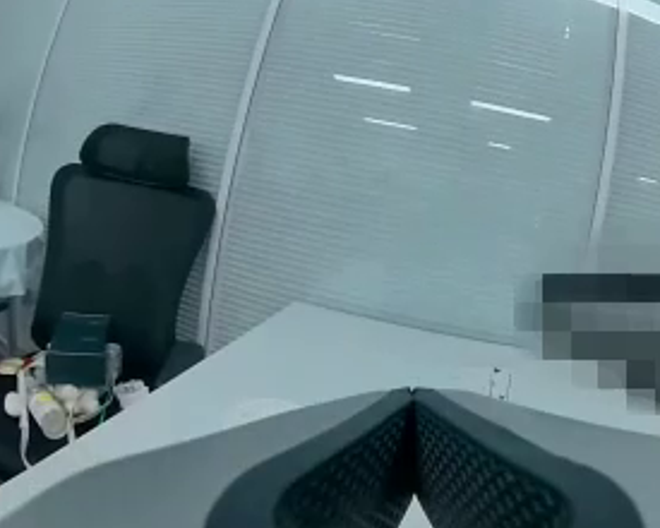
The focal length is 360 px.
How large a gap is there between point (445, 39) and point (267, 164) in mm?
654

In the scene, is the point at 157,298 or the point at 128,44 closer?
the point at 157,298

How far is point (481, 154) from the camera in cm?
91.2

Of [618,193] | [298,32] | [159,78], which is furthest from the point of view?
[159,78]

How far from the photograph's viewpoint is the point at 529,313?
0.935 meters

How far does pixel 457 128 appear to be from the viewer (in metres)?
0.920

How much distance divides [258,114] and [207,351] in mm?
777

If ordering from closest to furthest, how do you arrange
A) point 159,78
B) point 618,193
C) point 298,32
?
point 618,193, point 298,32, point 159,78

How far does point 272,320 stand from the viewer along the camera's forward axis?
917 millimetres

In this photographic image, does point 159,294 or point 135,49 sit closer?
point 159,294

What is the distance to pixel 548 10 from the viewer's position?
789 mm

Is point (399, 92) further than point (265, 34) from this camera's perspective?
No

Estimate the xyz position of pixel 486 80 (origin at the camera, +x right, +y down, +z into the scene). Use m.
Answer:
(0.431, -0.524, 0.877)

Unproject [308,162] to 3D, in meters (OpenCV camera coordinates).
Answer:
(-0.070, -0.296, 1.049)

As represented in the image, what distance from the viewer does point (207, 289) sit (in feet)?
3.901

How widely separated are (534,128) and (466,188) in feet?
0.877

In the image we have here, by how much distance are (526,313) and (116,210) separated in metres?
1.248

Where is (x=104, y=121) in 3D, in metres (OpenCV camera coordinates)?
(-0.868, -0.496, 1.249)

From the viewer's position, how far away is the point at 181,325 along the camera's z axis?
1.230 meters

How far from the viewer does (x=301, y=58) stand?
1.017 metres

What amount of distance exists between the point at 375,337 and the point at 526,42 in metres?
0.953

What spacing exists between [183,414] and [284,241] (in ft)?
2.183

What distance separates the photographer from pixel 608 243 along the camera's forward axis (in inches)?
33.45
